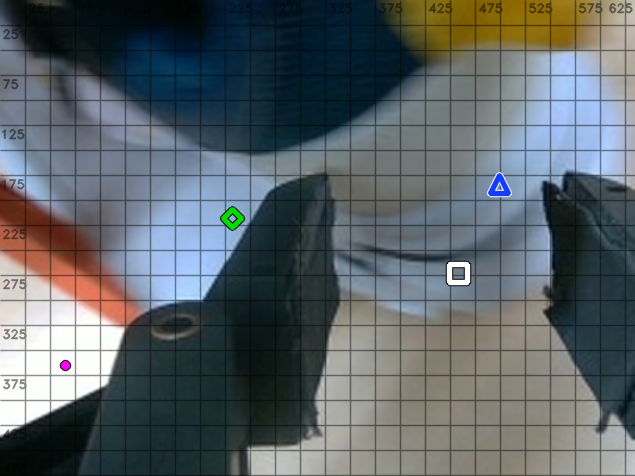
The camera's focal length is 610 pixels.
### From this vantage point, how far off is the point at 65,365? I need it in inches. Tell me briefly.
7.8 inches, roughly.

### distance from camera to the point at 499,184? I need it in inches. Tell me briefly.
Around 5.8 inches.

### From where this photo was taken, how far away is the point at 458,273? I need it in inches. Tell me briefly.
6.4 inches, roughly.

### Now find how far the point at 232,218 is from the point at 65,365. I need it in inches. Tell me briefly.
Just about 2.8 inches.

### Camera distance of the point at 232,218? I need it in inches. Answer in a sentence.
The depth is 7.3 inches.

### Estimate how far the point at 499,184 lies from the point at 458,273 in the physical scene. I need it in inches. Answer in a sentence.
It comes to 1.1 inches.

